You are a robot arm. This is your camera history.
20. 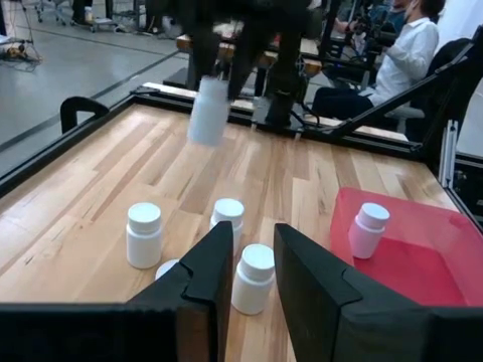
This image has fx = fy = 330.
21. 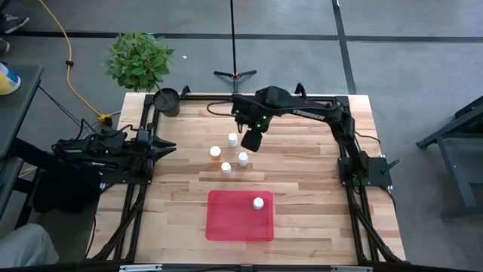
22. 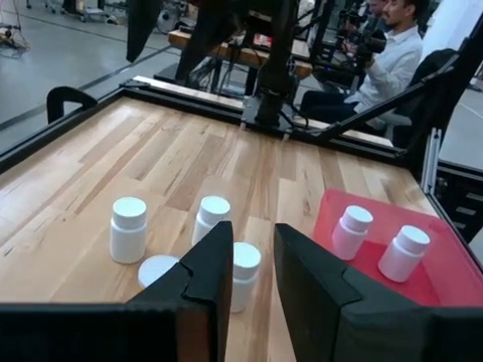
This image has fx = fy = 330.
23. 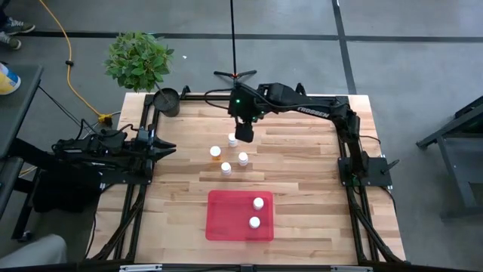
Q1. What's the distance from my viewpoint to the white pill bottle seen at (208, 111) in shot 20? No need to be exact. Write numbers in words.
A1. fourteen inches

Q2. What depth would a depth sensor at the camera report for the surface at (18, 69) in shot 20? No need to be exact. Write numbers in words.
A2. one hundred twenty-seven inches

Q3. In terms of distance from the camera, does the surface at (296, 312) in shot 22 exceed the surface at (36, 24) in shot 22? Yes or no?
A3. no

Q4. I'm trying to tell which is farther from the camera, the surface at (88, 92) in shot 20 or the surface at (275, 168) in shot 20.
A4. the surface at (88, 92) in shot 20

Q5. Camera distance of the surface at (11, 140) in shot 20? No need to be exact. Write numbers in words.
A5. eighty-two inches

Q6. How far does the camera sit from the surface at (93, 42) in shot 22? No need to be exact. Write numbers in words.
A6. one hundred sixty-six inches

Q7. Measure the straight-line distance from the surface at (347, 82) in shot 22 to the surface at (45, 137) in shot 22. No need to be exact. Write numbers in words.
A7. one hundred five inches

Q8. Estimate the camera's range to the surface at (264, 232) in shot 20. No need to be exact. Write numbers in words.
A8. nineteen inches

